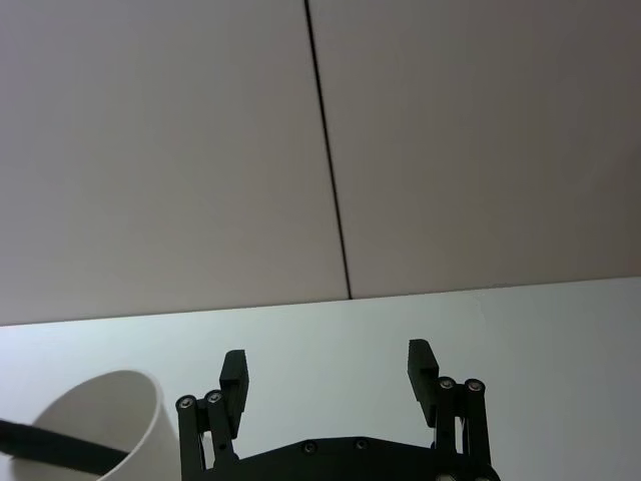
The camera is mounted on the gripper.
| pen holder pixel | [95, 426] |
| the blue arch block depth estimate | blue arch block not visible |
